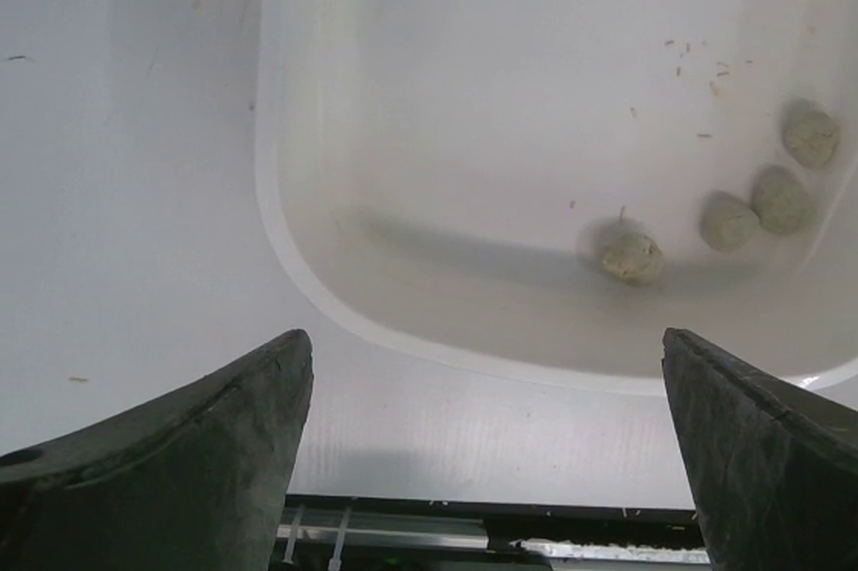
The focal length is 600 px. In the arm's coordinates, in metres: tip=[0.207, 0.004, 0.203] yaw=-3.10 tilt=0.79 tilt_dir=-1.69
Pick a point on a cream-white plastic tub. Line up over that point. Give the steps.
Cream-white plastic tub: at (498, 81)
Going straight down, the gripper lands at: (437, 271)
Error right in the image ≈ 0.035 m
Error up in the image ≈ 0.105 m
Image right, in the arm's axes = (cos(yaw), sin(yaw)) = (cos(-3.10), sin(-3.10)) = (-0.999, -0.042)
Image up, in the arm's axes = (-sin(yaw), cos(yaw)) = (0.042, -0.999)
Move = error right × image right + error up × image up = 0.035 × (-0.999, -0.042) + 0.105 × (0.042, -0.999) = (-0.031, -0.106) m
Goal = tip + move = (0.207, 0.004) + (-0.031, -0.106) = (0.176, -0.102) m
Length of the move = √((-0.031)² + (-0.106)²) = 0.110 m
Lined up before moving (within 0.02 m)? 0.110 ≥ 0.02, so no
